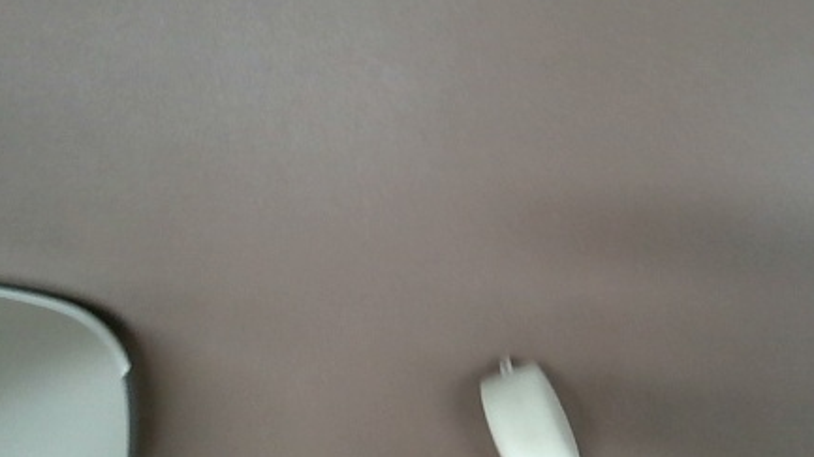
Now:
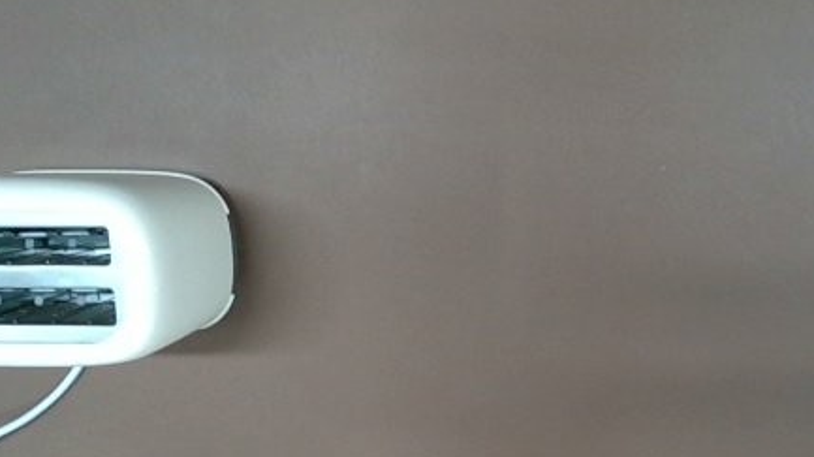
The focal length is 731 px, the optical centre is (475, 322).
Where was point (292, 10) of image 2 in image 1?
[267, 56]
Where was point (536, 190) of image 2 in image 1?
[626, 392]
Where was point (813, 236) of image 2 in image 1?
out of view
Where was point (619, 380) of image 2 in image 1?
out of view
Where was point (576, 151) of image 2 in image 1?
[699, 341]
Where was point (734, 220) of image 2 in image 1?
out of view
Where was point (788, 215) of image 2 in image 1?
out of view
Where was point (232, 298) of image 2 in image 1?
out of view
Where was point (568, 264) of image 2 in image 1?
out of view
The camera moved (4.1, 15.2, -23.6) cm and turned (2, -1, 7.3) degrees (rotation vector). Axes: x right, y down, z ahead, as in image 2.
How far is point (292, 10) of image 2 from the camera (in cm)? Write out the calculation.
Same point in image 1: (267, 56)
Lens distortion: small
With the camera's turn undone = (267, 56) rotated by (-2, 1, -7.3) degrees = (253, 113)
Disparity in y = 113 - 10 = 103 px
Pixels from centre = 113 - 322 = -209 px
Depth = (focal length * move down - pixels from centre * move ahead) / disparity = (731 * 15.2 - (-209) * (-23.6)) / 103 = (11111.2 - 4932.4) / 103 = 6178.8 / 103 = 60.0 cm
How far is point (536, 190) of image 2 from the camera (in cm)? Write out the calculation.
Same point in image 1: (626, 392)
Lens distortion: small
With the camera's turn undone = (626, 392) rotated by (-2, 1, -7.3) degrees = (649, 397)
Disparity in y = 397 - 190 = 207 px
Pixels from centre = 397 - 322 = 75 px
Depth = (focal length * move down - pixels from centre * move ahead) / disparity = (731 * 15.2 - 75 * (-23.6)) / 207 = (11111.2 - (-1770)) / 207 = 12881.2 / 207 = 62.2 cm
